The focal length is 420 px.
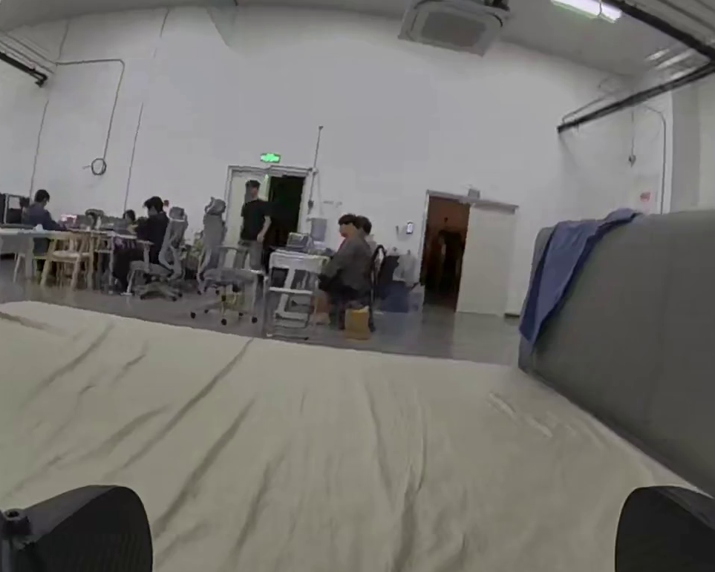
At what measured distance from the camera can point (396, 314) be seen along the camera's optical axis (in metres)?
6.168

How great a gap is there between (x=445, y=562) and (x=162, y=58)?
8778mm

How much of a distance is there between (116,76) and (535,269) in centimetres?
864.0

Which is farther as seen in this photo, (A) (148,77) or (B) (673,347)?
(A) (148,77)

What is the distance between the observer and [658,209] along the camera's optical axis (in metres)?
6.287

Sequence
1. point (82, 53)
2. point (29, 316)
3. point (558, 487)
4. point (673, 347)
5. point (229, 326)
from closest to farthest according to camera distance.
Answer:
point (558, 487) < point (673, 347) < point (29, 316) < point (229, 326) < point (82, 53)

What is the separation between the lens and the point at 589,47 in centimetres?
616.2

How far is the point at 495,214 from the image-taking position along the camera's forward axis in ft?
23.748

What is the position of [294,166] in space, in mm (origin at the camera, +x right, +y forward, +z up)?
(-1097, 7060, 2057)

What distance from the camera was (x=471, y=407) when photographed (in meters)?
0.941

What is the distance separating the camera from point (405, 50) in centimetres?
693.3

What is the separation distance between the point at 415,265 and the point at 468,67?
12.676 feet

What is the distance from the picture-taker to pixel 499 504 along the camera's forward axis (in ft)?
1.717

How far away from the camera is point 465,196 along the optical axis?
7.174 m

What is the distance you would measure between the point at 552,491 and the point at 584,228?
759mm

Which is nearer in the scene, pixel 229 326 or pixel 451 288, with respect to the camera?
pixel 229 326

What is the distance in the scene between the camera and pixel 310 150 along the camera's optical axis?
7055 millimetres

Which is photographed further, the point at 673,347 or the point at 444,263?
the point at 444,263

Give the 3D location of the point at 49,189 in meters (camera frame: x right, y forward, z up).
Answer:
(-6.180, 6.908, 1.951)

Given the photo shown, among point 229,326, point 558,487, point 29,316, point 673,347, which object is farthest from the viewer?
point 229,326

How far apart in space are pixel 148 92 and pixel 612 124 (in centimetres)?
904.6

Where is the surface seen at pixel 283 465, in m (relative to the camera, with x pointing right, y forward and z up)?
(-0.112, 0.586, -0.265)

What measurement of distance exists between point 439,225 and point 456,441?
6855 millimetres
